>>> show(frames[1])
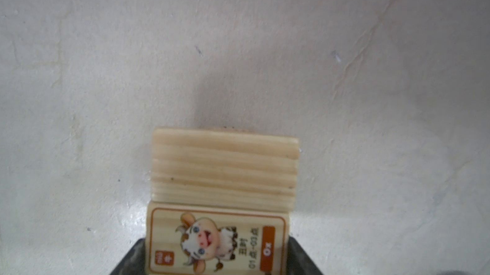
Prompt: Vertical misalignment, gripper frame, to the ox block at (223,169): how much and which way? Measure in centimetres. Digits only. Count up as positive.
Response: 3.7

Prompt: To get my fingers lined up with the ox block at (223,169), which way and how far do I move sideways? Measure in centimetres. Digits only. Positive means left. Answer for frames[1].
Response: -0.5

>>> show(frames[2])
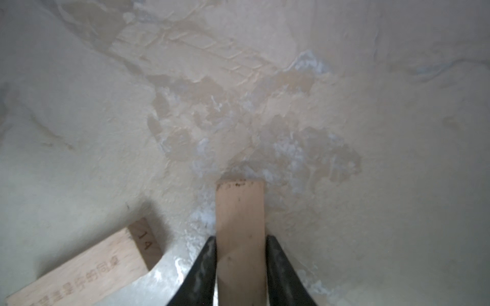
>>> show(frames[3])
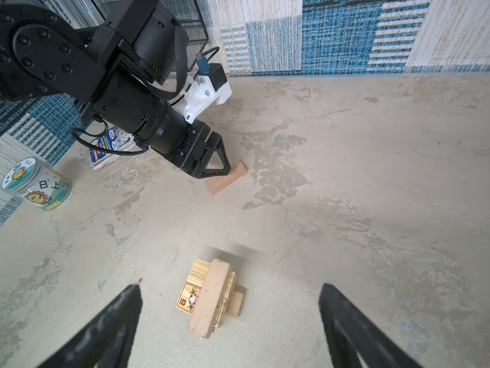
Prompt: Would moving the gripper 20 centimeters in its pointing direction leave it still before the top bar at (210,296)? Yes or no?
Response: no

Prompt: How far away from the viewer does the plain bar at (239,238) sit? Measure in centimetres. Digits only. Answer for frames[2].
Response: 8.5

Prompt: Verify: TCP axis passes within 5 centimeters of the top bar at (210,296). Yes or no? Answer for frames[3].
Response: no

